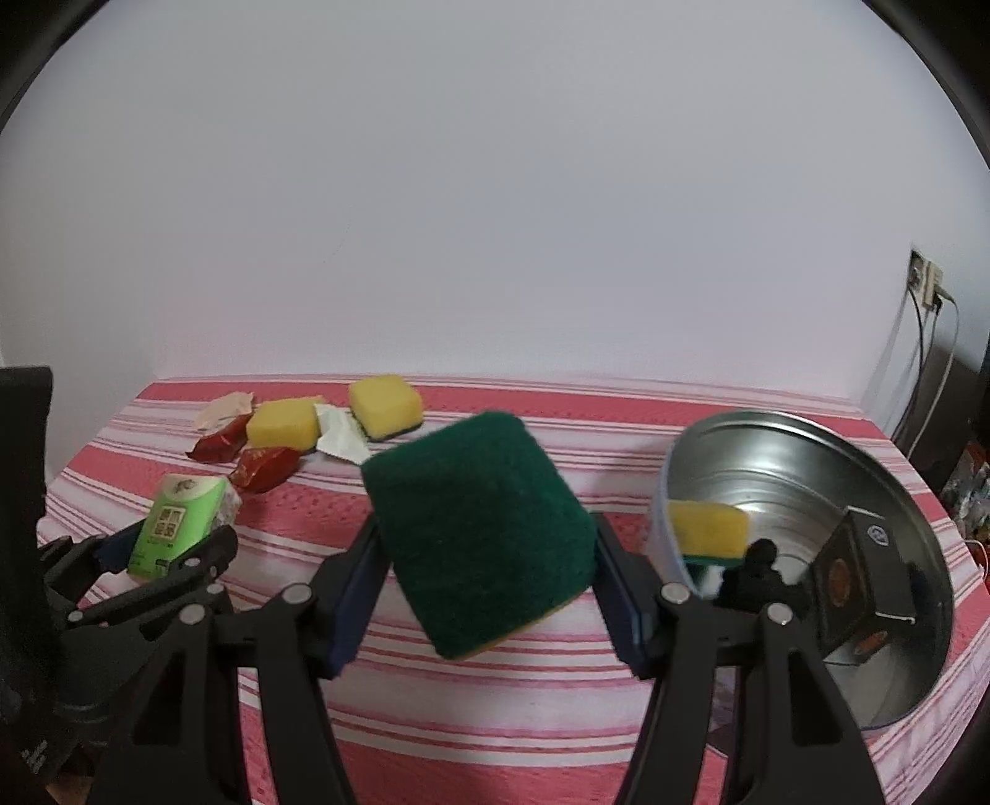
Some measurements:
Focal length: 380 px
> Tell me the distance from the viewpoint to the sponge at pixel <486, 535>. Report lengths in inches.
about 3.8 in
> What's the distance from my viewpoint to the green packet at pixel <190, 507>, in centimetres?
about 13.8 cm
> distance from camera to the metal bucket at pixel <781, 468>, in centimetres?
about 24.9 cm
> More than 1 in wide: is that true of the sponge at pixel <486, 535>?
yep
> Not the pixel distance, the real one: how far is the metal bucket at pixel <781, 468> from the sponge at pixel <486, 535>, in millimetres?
about 295 mm
